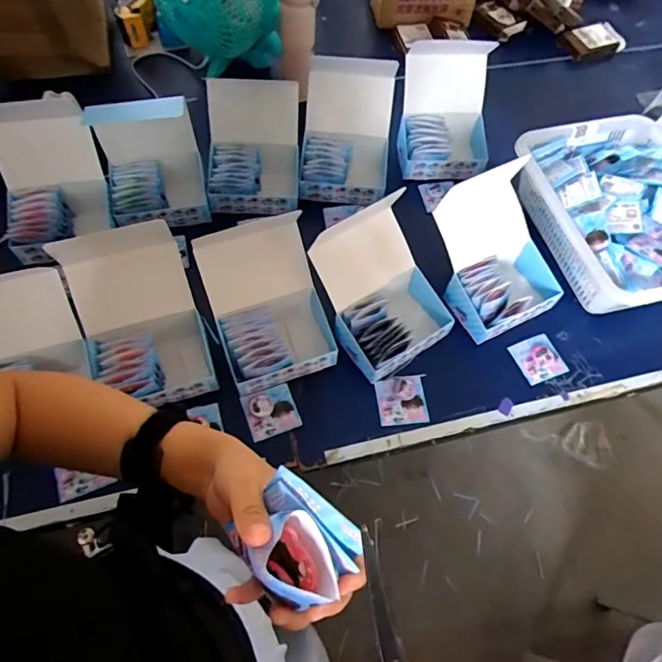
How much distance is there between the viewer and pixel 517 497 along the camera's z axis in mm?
1353

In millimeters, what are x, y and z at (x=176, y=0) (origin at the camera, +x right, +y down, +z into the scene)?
(-270, -579, 854)

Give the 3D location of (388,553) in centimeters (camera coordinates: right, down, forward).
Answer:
(15.3, 59.0, 129.0)

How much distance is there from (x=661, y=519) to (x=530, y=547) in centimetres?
40.2

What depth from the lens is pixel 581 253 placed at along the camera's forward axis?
74.5 centimetres

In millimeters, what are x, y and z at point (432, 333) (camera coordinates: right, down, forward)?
(147, 4, 702)

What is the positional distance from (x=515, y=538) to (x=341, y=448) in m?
0.885

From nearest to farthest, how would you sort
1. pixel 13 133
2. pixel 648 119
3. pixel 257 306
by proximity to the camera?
1. pixel 257 306
2. pixel 13 133
3. pixel 648 119

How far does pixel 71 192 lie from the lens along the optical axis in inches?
31.26

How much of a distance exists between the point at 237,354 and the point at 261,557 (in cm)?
40.2

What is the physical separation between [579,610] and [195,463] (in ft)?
4.222

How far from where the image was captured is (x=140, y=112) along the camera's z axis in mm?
725

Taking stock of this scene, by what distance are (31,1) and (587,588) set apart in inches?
68.89

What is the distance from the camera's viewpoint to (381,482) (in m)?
1.381

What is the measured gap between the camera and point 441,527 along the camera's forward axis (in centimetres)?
132.2

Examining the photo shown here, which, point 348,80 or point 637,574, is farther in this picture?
point 637,574

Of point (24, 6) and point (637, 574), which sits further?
point (637, 574)

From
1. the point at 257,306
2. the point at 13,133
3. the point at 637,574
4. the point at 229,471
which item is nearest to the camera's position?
the point at 229,471

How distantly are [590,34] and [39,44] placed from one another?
1166 mm

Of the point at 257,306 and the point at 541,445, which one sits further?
the point at 541,445

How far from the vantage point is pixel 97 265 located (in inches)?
25.71

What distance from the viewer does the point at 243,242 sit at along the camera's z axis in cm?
64.8

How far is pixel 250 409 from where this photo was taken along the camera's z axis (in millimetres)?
675
